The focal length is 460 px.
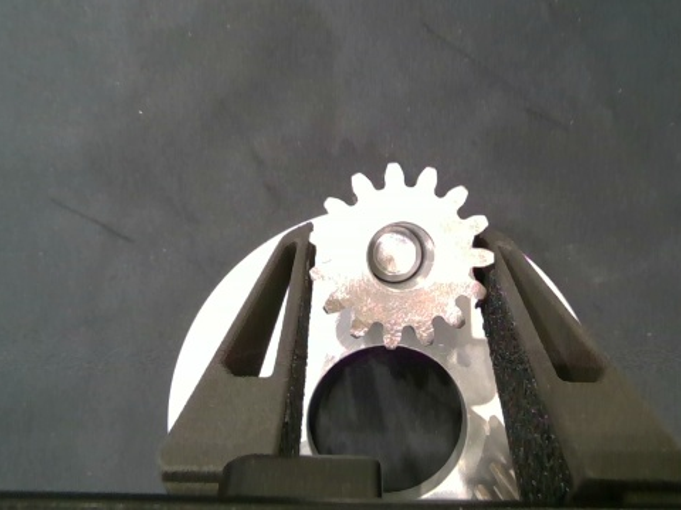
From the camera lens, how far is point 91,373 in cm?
15.3

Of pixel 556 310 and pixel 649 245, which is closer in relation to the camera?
pixel 556 310

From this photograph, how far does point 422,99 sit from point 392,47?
0.020m

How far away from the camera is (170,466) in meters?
0.065

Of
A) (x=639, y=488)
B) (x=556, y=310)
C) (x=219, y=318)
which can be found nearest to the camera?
(x=639, y=488)

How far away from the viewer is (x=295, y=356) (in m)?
0.085

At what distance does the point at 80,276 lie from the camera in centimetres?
15.3

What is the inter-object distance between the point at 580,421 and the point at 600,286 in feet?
0.322

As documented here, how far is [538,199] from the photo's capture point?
152 mm

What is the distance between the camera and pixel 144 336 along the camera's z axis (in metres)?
0.153

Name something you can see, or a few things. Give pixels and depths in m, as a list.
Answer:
- white disc [196, 349]: 0.146 m
- silvery planetary gear [400, 274]: 0.110 m

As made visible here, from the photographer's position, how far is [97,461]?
0.501ft

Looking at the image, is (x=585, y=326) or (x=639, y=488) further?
(x=585, y=326)

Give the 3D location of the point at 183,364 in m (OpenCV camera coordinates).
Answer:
(-0.049, 0.035, 0.146)

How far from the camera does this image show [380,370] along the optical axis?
151 millimetres

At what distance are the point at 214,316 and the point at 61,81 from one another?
9.4 cm

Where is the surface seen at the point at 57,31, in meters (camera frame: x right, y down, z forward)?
(-0.094, -0.074, 0.154)

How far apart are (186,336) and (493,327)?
99 mm
